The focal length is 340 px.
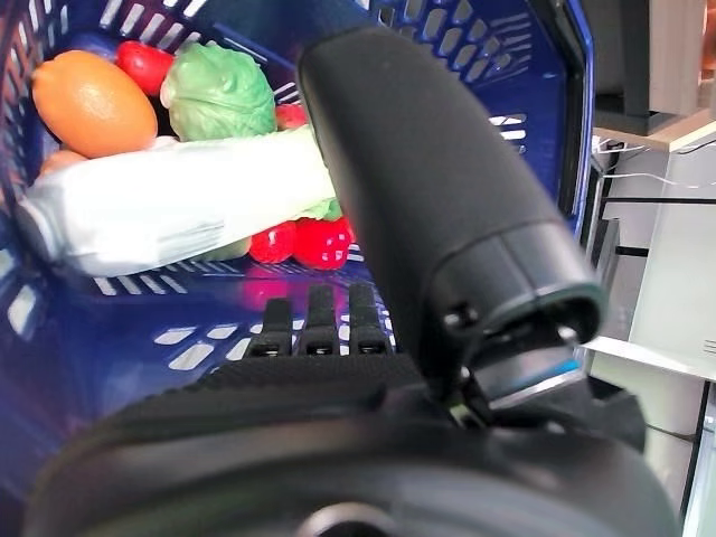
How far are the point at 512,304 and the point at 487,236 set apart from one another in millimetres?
11

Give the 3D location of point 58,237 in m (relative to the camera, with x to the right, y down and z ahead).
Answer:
(-0.146, -0.012, 0.166)

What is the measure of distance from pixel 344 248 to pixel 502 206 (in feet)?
1.222

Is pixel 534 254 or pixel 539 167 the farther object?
pixel 539 167

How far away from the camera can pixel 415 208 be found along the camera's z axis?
59 millimetres

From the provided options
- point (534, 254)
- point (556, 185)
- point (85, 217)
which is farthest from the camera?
point (556, 185)

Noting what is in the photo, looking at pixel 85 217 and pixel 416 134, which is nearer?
pixel 416 134

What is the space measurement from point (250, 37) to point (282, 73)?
0.156 feet

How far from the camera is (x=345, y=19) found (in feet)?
0.875

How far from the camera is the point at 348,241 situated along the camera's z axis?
1.403ft

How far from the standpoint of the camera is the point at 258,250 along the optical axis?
0.389 meters

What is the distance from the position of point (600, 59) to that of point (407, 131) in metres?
0.484

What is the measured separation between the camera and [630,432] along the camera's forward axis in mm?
55

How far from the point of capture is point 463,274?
5.3cm

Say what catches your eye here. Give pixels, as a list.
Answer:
- cabbage (218,92)

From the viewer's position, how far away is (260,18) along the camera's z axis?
27.1 cm

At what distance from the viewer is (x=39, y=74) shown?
24.5cm

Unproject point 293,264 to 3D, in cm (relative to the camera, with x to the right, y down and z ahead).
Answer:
(-7.6, 0.4, 41.8)
